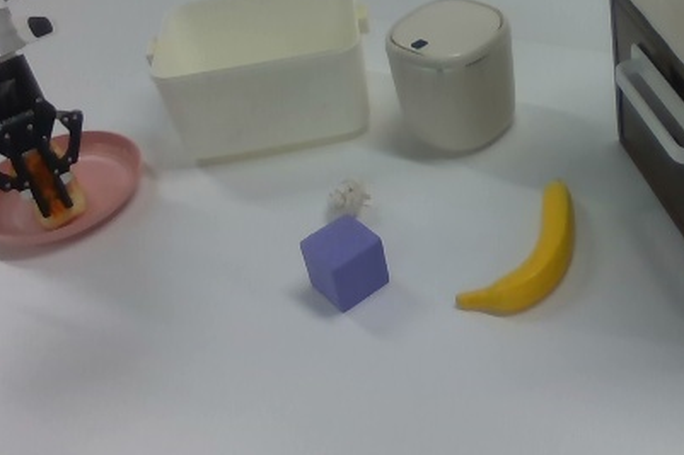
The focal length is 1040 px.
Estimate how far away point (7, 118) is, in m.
1.14
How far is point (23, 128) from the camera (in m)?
1.14
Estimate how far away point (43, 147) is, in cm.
114.7
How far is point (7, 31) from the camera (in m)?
1.12
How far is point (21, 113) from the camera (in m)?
1.14
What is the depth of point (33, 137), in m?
1.14
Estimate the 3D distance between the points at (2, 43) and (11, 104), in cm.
6.6
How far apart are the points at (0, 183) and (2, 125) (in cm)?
6.4
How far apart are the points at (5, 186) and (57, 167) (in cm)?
5.6
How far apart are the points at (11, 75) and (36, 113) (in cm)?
5.4
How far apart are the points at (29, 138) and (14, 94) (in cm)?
5.8
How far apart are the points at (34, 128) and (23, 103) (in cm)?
3.4
